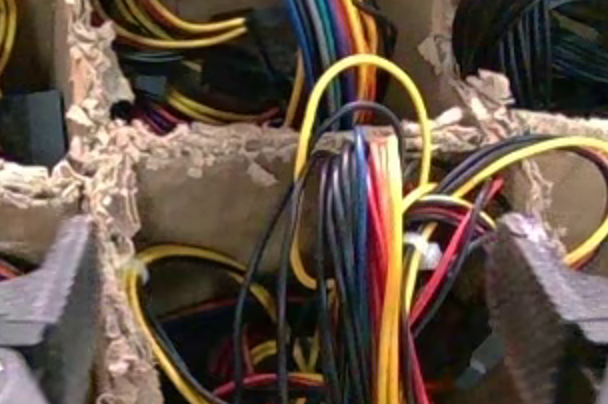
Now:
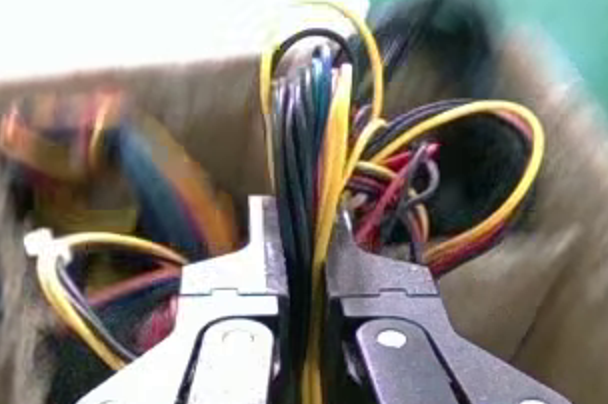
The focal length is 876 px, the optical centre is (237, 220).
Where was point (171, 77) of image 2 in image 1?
out of view
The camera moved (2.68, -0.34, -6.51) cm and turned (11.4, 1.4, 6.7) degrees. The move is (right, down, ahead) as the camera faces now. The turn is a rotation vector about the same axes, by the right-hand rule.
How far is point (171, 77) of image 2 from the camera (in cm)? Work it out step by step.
In image 1: out of view, so can't triangulate
Depth by eye ≈ 28.4 cm
